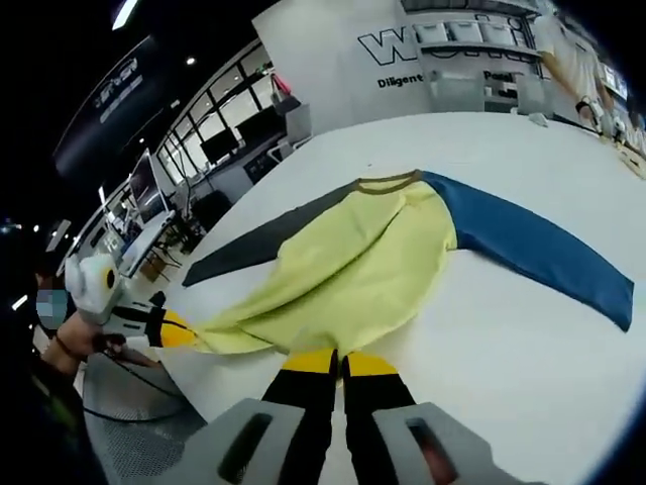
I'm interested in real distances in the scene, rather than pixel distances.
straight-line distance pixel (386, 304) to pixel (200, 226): 332.9 centimeters
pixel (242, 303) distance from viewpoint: 26.6 centimeters
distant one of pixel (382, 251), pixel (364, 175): Pixel (364, 175)
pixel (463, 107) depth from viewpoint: 119.6 centimeters
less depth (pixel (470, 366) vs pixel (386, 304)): Pixel (470, 366)
